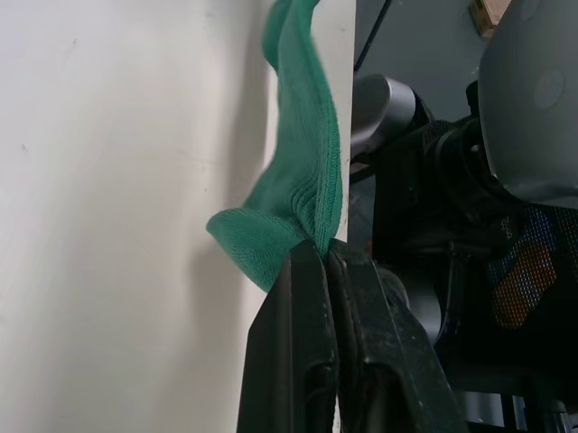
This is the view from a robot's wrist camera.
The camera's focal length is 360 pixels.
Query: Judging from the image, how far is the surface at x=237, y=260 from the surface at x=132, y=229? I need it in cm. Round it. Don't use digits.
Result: eight centimetres
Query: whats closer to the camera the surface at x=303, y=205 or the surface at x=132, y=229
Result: the surface at x=303, y=205
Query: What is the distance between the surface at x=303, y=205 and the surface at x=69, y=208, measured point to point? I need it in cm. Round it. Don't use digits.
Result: twelve centimetres
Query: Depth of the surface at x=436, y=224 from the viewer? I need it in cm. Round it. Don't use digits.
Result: thirty-three centimetres
